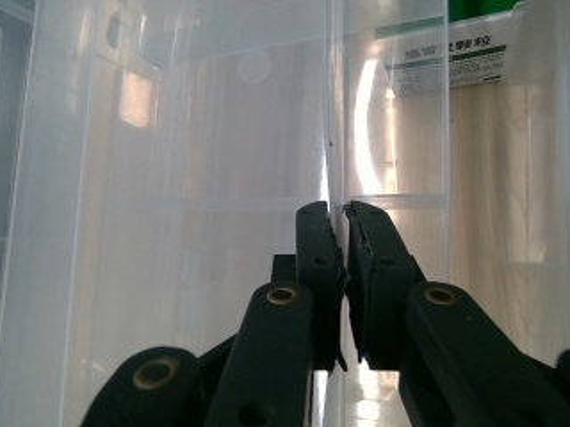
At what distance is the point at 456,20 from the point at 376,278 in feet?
0.58

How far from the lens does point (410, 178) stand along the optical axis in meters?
0.27

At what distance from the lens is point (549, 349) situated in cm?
22.9

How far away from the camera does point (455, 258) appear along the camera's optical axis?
257mm

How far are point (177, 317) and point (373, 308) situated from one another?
0.20 m

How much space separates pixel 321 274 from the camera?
0.269 feet

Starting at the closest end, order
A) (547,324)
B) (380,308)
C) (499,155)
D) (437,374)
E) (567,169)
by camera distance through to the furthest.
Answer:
(437,374)
(380,308)
(567,169)
(547,324)
(499,155)

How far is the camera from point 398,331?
0.08m

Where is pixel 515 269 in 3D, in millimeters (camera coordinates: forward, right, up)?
(241, 148, -36)

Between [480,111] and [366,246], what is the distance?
0.22m

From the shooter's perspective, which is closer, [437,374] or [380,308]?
[437,374]

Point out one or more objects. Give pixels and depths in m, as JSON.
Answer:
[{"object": "label", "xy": [458, 61], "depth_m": 0.228}]

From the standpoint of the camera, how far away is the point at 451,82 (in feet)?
0.85

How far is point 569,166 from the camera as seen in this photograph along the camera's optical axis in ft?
0.52

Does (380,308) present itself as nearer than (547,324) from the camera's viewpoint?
Yes

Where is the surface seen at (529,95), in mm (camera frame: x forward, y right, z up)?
(247, 162, 78)

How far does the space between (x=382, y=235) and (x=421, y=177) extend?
0.19 metres

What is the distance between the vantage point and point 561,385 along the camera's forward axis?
0.06m
